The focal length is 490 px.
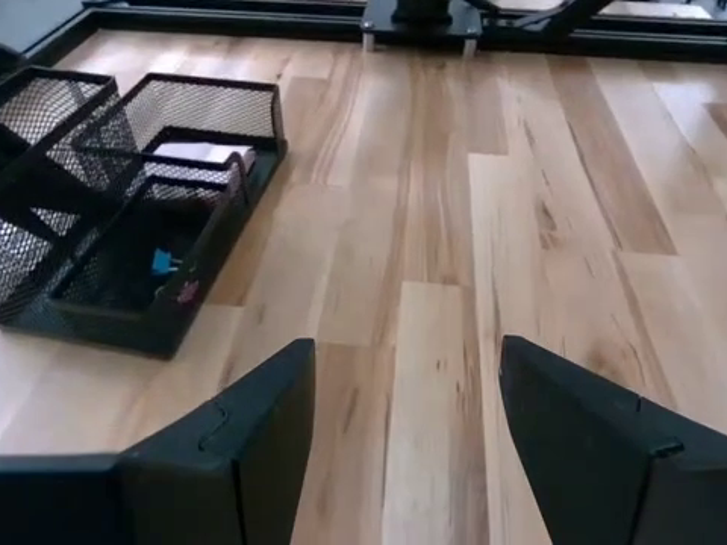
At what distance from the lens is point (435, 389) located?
0.804 feet

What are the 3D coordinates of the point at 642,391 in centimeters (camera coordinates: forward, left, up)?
(24.4, -14.1, -6.0)

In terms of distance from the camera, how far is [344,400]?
0.791ft

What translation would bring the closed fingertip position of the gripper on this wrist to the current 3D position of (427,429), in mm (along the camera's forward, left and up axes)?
(122, -19, -54)

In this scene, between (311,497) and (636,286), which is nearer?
(311,497)

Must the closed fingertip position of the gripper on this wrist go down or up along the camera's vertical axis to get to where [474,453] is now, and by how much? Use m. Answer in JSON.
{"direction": "down", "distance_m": 0.063}

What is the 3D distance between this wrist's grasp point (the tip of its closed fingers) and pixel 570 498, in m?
0.042

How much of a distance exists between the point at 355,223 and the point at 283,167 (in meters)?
0.085

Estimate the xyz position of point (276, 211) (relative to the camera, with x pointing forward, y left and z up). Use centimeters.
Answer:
(33.9, 6.0, 4.2)

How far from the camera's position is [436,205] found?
1.127 ft

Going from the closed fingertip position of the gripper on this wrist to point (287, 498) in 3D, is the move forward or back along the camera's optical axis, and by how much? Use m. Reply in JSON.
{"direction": "back", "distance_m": 0.029}

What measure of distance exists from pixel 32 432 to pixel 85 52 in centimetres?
44.0

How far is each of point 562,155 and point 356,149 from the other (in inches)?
6.45

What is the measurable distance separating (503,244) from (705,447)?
10.43 inches

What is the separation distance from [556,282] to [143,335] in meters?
0.233

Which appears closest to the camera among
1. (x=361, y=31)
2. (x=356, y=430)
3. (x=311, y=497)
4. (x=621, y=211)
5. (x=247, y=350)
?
(x=311, y=497)

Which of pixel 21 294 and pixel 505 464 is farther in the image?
pixel 21 294

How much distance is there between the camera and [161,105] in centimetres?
38.5

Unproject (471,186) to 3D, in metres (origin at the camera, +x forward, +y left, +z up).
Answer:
(0.359, -0.079, 0.063)

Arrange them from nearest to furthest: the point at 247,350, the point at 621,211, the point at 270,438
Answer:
the point at 270,438 < the point at 247,350 < the point at 621,211

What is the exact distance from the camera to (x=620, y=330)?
0.885 feet

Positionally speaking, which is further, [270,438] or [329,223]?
[329,223]

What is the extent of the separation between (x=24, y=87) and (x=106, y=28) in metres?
0.357

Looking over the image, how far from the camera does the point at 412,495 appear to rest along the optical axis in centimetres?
21.0

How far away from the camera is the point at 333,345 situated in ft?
0.863

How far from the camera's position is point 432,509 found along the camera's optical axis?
207 millimetres

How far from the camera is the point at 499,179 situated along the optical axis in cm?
36.5
